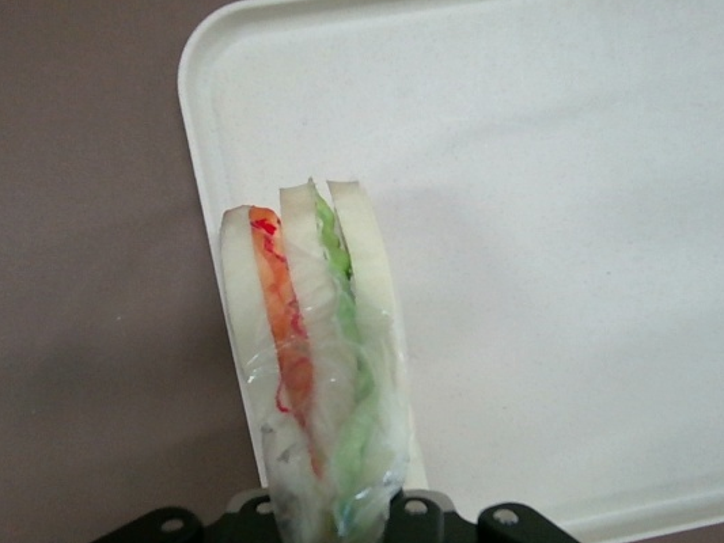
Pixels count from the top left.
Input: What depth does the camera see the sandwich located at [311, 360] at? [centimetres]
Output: 12.9 centimetres
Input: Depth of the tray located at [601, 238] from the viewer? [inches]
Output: 9.6 inches
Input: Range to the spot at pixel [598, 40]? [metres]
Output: 0.237 metres
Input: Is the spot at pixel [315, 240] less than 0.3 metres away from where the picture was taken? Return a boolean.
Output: True
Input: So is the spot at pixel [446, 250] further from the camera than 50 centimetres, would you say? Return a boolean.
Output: False
